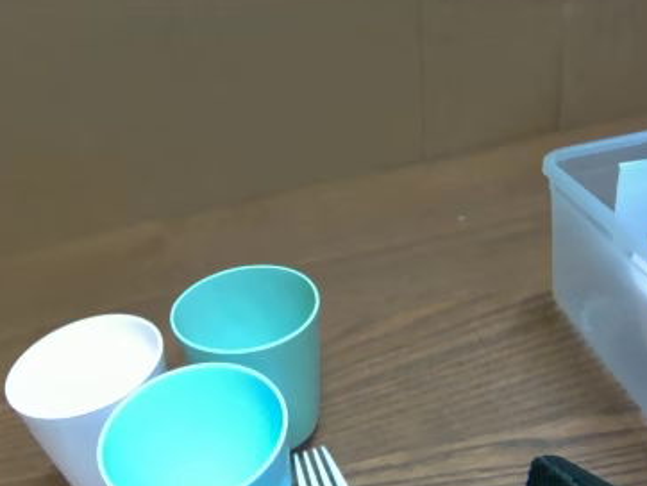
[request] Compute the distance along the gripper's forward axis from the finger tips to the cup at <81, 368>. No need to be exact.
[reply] About 18 cm.
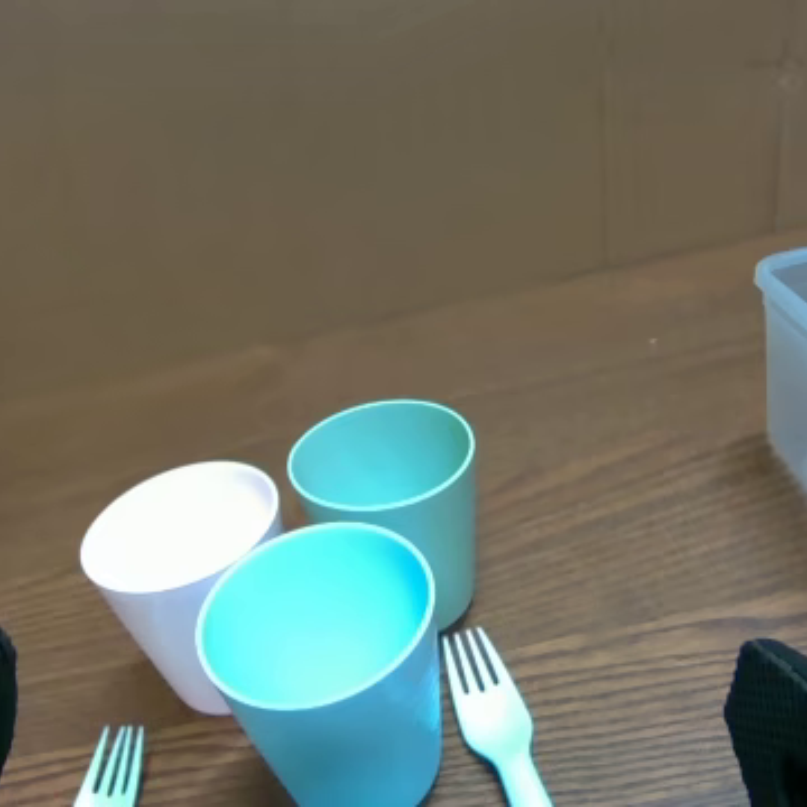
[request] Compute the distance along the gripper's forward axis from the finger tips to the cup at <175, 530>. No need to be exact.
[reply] About 18 cm.
